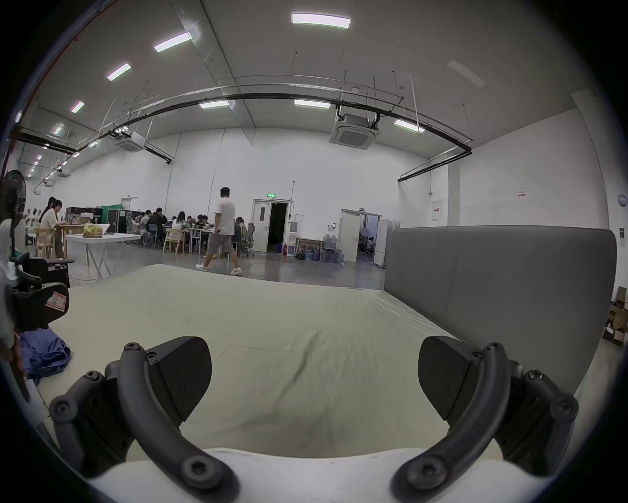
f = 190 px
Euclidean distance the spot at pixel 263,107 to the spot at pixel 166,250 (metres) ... 5.93
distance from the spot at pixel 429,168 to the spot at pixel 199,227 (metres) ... 7.99
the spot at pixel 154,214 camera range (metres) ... 4.29
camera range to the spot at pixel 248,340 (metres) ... 0.56
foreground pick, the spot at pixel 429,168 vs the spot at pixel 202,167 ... spot at pixel 429,168
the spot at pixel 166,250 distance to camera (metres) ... 4.62
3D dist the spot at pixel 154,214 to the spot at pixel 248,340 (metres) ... 6.16
